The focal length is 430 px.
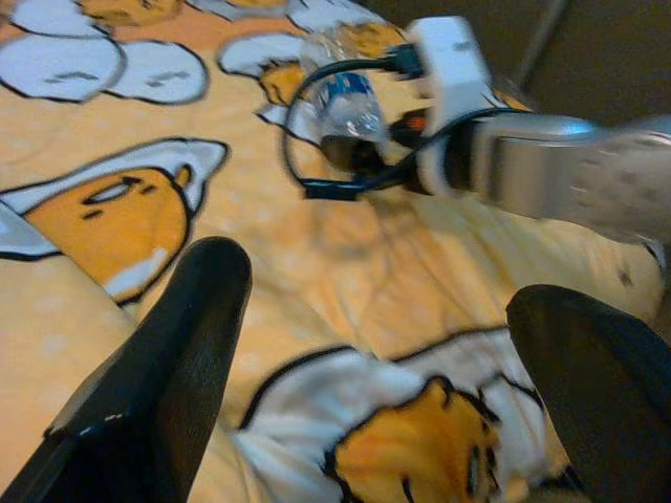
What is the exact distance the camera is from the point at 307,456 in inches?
8.47

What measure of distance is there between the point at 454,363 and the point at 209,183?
22.3 cm

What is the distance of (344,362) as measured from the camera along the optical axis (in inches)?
9.51

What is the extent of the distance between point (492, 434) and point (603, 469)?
0.715ft

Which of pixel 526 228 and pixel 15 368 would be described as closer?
pixel 15 368

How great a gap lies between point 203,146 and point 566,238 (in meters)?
0.334

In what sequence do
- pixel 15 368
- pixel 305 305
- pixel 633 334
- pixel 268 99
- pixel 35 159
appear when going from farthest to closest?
1. pixel 268 99
2. pixel 35 159
3. pixel 305 305
4. pixel 15 368
5. pixel 633 334

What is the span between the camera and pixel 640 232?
0.211m

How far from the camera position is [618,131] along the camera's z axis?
20.6 centimetres

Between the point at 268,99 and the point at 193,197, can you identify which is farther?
the point at 268,99

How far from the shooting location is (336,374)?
23.8 cm

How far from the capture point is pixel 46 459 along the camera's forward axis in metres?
0.053

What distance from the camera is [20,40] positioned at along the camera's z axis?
432mm

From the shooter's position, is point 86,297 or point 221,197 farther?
point 221,197

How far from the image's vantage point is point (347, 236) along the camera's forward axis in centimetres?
32.6

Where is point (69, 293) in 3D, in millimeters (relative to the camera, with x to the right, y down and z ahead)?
(-139, 21, 218)

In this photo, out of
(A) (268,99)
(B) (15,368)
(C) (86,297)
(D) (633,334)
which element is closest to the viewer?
(D) (633,334)

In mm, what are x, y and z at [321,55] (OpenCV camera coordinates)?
(-24, -242, 519)

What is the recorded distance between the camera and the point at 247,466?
0.641ft

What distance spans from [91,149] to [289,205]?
16.4cm

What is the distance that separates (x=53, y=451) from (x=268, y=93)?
431 mm

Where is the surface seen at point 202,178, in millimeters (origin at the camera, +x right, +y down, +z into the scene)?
(-108, -58, 333)
